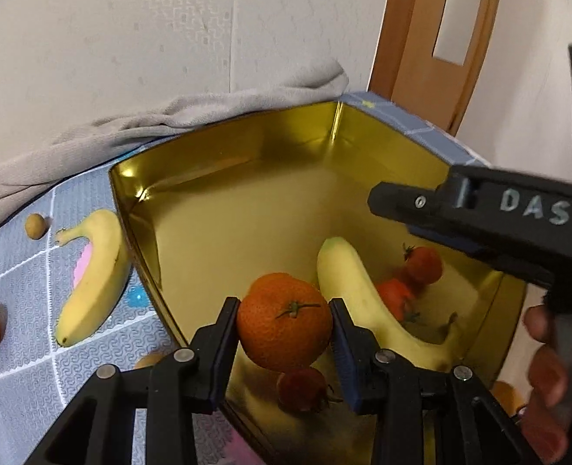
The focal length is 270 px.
Along the camera's viewing axis, the surface at (400, 359) is 7.2 centimeters out.
The depth at the surface at (348, 352) is 8.0 centimeters.
Of the surface at (88, 77) and the surface at (307, 6), nearest the camera position is the surface at (88, 77).
Of the surface at (428, 379) and the surface at (81, 343), the camera is farther from the surface at (81, 343).
From where the picture was taken, the surface at (163, 266) is about 18.3 centimeters away.
